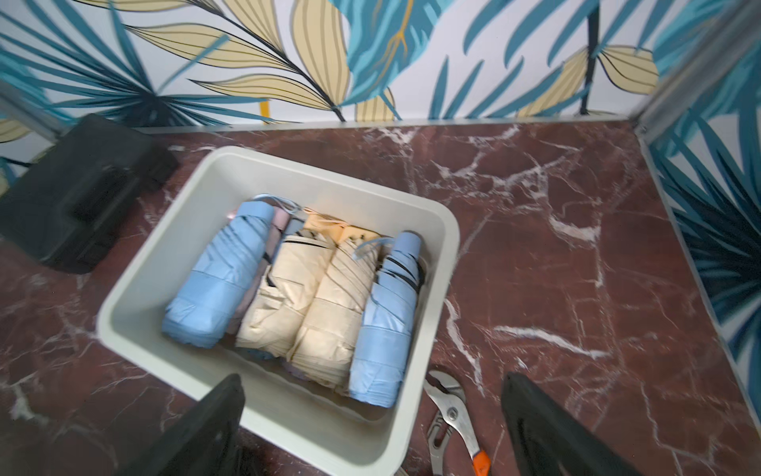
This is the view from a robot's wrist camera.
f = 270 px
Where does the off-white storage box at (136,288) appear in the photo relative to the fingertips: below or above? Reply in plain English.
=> The off-white storage box at (136,288) appears above the fingertips in the photo.
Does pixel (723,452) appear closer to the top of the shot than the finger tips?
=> No.
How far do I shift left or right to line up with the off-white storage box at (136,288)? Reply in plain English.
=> Lining my fingers up with the off-white storage box takes a sideways move of 23.6 centimeters left.
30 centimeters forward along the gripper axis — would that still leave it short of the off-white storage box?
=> no
